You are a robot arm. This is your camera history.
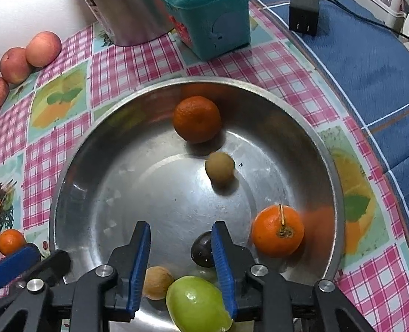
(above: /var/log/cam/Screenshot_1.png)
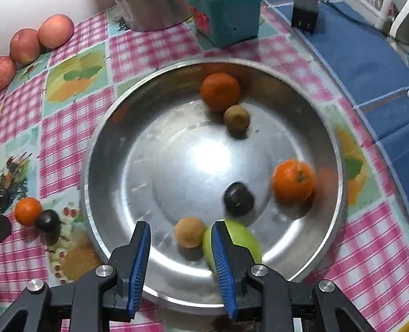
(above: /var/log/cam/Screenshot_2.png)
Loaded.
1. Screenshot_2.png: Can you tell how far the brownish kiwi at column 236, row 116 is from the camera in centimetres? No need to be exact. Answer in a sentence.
The distance between the lens and the brownish kiwi at column 236, row 116 is 21 cm.
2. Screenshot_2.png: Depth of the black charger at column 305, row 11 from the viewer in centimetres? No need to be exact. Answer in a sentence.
The scene depth at the black charger at column 305, row 11 is 25 cm.
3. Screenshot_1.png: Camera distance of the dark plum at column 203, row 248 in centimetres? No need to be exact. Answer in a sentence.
Seen from the camera, the dark plum at column 203, row 248 lies at a depth of 15 cm.
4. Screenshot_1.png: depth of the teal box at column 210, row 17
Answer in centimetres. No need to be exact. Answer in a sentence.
From the lens, the teal box at column 210, row 17 is about 19 cm away.
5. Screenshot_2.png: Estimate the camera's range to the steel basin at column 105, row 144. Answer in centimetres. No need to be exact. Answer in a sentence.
The picture puts the steel basin at column 105, row 144 at a depth of 21 cm.
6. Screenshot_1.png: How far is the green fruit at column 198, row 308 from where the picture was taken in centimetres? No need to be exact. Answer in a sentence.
The estimated depth of the green fruit at column 198, row 308 from the camera is 12 cm.
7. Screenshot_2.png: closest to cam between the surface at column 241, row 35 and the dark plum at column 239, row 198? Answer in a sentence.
Looking at the surface at column 241, row 35 and the dark plum at column 239, row 198, the camera sits closer to the dark plum at column 239, row 198.
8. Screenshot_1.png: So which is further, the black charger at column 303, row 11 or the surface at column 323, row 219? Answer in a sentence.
Depth comparison of the black charger at column 303, row 11 and the surface at column 323, row 219: the farther is the black charger at column 303, row 11.
